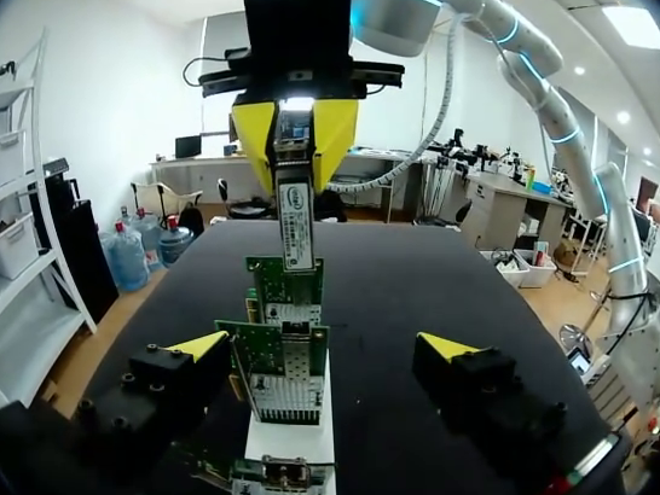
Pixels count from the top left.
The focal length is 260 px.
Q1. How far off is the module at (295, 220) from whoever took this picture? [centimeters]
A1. Estimated at 12.8 centimeters.

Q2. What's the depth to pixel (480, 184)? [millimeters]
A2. Around 1694 millimeters.

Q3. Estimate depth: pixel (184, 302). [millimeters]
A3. It's 350 millimeters away.

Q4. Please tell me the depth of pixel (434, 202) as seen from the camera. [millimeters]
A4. Close to 2416 millimeters.

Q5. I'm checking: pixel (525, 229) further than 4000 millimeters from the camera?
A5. no

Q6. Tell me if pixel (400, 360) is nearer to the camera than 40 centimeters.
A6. yes

